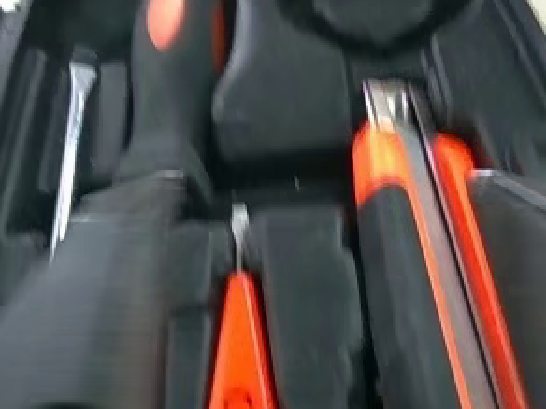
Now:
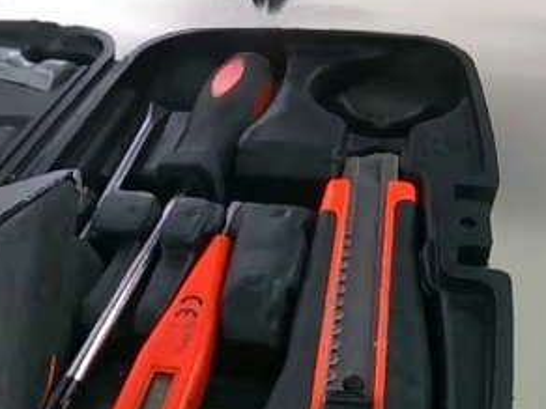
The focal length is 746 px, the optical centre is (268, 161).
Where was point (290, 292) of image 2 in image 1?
[364, 356]
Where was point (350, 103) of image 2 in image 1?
[332, 11]
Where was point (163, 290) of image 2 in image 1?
[190, 387]
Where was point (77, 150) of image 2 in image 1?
out of view
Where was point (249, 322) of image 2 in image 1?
out of view
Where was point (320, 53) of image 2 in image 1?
out of view
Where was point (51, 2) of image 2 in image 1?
out of view
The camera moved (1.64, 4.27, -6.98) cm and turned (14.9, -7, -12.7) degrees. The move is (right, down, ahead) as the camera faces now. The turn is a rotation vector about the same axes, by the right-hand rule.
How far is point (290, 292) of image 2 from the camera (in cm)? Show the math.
Same point in image 1: (364, 356)
Lens distortion: small
Without the rotation = (364, 356) rotated by (-14.9, 7, 12.7) degrees = (400, 620)
Disparity in y = 620 - 292 = 328 px
Pixels from centre = 620 - 161 = 459 px
Depth = (focal length · move down - pixels from centre · move ahead) / disparity = (746 · 4.27 - 459 · (-6.98)) / 328 = (3185.42 - (-3203.82)) / 328 = 6389.24 / 328 = 19.5 cm
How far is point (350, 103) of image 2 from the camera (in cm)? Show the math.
Same point in image 1: (332, 11)
Lens distortion: small
Without the rotation = (332, 11) rotated by (-14.9, 7, 12.7) degrees = (434, 233)
Disparity in y = 233 - 103 = 130 px
Pixels from centre = 233 - 161 = 72 px
Depth = (focal length · move down - pixels from centre · move ahead) / disparity = (746 · 4.27 - 72 · (-6.98)) / 130 = (3185.42 - (-502.56)) / 130 = 3687.98 / 130 = 28.4 cm
